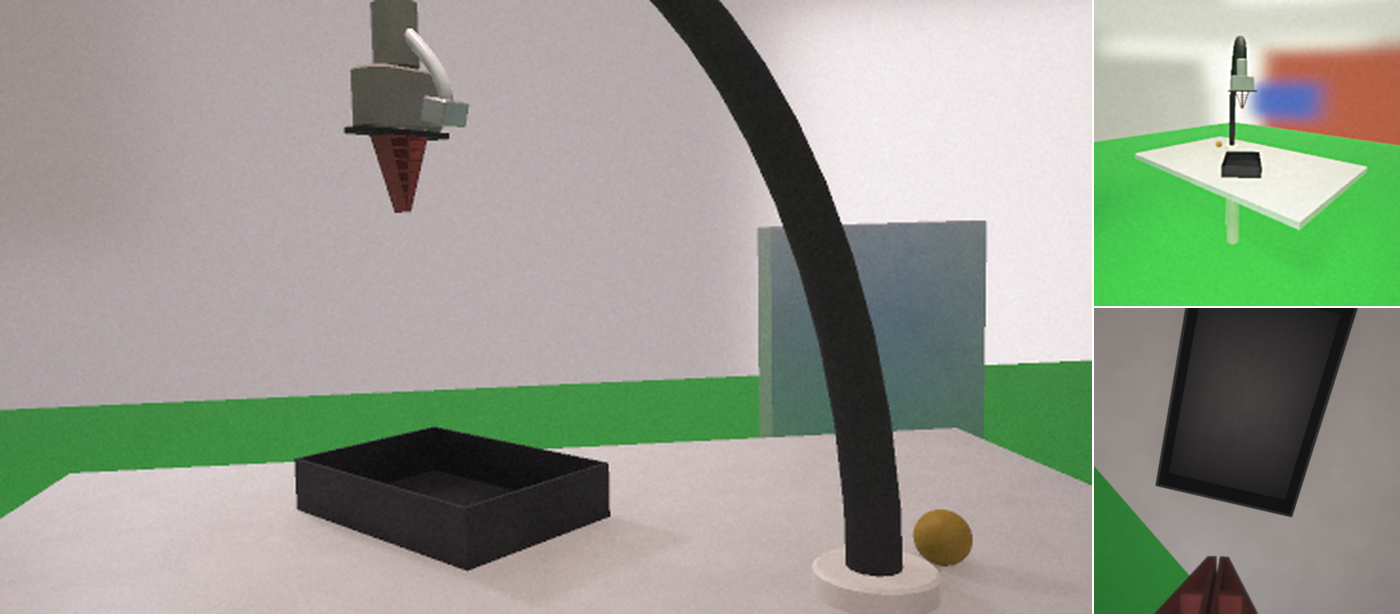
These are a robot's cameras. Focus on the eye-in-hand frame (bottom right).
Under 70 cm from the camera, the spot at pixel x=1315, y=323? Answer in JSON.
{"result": true}
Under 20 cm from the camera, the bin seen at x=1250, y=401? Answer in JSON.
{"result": false}
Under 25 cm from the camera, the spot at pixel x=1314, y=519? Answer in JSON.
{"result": false}
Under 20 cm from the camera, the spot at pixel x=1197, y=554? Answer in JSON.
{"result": false}
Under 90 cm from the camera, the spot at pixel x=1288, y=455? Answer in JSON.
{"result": true}
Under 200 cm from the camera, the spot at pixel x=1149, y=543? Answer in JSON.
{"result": true}
